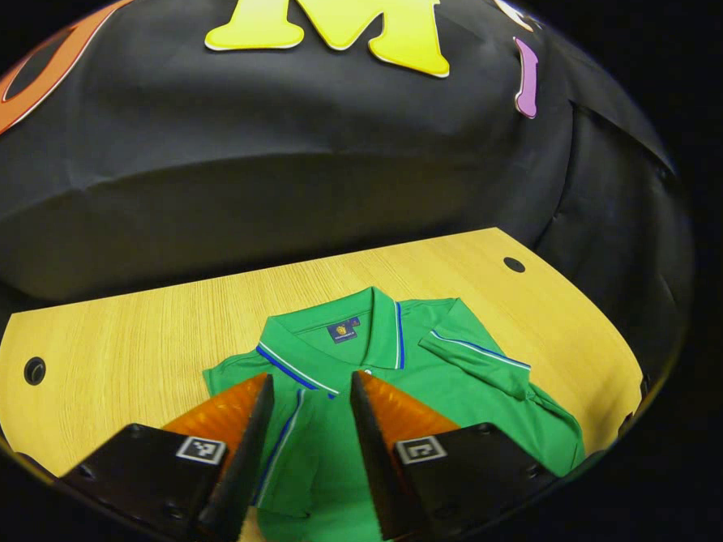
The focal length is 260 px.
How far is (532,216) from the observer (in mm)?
665

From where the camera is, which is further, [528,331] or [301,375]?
[528,331]

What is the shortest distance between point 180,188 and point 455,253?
1.436ft

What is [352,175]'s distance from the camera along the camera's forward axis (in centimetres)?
31.7

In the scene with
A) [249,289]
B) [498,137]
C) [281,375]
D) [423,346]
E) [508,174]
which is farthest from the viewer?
[508,174]

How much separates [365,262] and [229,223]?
20.4 cm

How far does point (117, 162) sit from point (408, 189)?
1.290 ft

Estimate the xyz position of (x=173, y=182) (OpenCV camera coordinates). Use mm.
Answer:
(-195, -110, 208)

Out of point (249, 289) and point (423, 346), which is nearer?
point (423, 346)

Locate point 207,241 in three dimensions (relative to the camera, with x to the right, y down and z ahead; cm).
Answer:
(-19.0, -4.2, 27.9)

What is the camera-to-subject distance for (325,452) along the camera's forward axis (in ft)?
0.531

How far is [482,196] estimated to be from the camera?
1.626 ft

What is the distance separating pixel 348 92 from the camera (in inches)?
9.36

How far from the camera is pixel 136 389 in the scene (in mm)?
157

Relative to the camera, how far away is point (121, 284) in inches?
9.61

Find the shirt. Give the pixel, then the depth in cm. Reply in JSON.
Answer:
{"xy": [448, 373], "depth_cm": 24.2}

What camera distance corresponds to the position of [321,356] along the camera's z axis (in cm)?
23.7

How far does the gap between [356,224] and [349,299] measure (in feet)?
0.463
